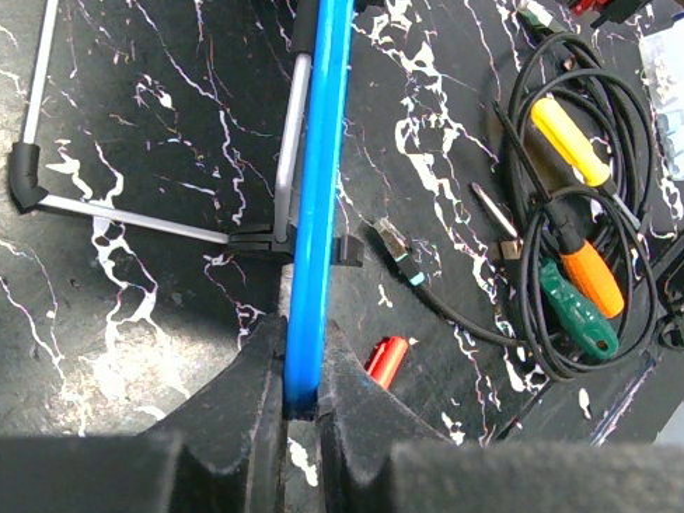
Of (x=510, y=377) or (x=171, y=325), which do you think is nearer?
(x=171, y=325)

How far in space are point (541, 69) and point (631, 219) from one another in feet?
0.453

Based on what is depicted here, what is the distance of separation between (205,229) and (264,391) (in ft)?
0.680

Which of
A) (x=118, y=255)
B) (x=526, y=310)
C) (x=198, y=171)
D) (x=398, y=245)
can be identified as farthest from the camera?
(x=526, y=310)

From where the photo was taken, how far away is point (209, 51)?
29.9cm

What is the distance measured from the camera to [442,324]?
15.10 inches

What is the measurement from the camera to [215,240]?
295 mm

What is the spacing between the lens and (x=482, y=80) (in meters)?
0.411

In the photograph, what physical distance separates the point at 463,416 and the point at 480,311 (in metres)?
0.068

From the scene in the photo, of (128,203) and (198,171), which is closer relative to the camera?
(128,203)

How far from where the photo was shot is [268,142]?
318 millimetres

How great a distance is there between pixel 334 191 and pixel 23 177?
0.633ft

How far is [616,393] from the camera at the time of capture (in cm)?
49.5

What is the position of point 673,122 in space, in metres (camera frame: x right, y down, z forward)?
(0.285, -0.115, 0.534)

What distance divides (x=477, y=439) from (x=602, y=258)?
180 millimetres

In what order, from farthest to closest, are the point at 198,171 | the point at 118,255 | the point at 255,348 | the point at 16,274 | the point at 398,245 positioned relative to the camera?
1. the point at 398,245
2. the point at 198,171
3. the point at 118,255
4. the point at 16,274
5. the point at 255,348

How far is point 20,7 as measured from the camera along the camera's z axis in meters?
0.248

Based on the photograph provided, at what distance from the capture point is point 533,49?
0.443 meters

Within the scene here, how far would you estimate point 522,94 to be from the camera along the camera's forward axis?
41.0 cm

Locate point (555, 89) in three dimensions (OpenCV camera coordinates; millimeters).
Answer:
(155, -122, 448)

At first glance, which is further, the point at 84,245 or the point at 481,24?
the point at 481,24

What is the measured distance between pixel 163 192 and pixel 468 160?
208 mm

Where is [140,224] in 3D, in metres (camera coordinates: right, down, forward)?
(-0.093, -0.015, 0.275)
